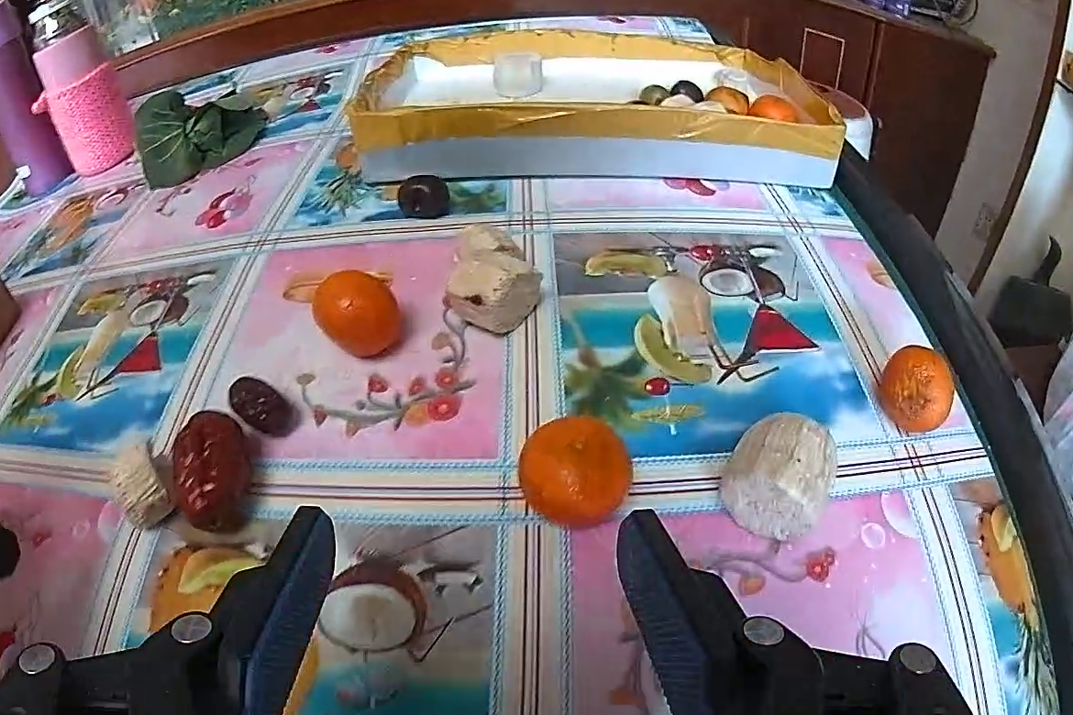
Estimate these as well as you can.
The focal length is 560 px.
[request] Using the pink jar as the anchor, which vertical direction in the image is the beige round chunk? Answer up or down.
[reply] down
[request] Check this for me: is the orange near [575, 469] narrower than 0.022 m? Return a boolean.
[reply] false
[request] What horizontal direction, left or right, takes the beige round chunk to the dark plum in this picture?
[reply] left
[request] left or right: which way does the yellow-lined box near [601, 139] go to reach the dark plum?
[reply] left
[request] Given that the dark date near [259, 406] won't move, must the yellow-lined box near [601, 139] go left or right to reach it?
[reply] left
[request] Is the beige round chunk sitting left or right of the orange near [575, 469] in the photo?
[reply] right
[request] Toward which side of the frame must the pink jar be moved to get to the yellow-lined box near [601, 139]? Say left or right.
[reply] right
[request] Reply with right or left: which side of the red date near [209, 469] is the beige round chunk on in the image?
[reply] right
